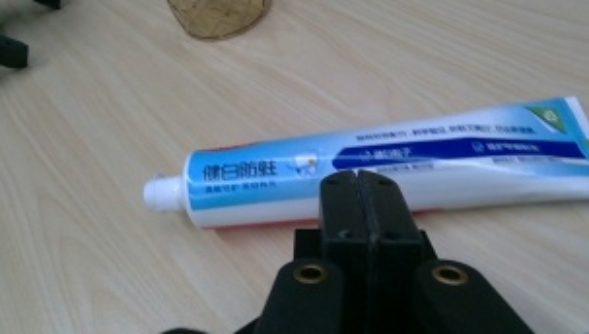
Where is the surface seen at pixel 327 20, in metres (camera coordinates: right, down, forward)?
(0.023, -0.101, 0.291)

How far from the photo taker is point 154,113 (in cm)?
27.4

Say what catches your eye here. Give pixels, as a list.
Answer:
- toothpaste tube (387,171)

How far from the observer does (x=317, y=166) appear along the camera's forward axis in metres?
0.181

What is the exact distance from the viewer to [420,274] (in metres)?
0.069

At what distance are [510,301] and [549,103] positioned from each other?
98 millimetres

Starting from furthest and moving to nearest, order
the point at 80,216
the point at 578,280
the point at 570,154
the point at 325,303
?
the point at 80,216, the point at 570,154, the point at 578,280, the point at 325,303

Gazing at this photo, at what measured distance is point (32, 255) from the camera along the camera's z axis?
0.228 metres

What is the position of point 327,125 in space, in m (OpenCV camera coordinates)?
(0.018, -0.023, 0.234)

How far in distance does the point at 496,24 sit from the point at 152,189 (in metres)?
0.217

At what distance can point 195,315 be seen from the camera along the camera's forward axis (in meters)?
0.186

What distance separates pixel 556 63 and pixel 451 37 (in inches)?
2.35

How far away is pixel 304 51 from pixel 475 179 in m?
0.148

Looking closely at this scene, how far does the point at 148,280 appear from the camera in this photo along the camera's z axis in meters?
0.202

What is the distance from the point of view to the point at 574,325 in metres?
0.148

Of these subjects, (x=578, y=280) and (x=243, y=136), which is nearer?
(x=578, y=280)

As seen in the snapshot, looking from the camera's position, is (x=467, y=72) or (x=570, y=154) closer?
(x=570, y=154)

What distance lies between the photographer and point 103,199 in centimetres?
24.0
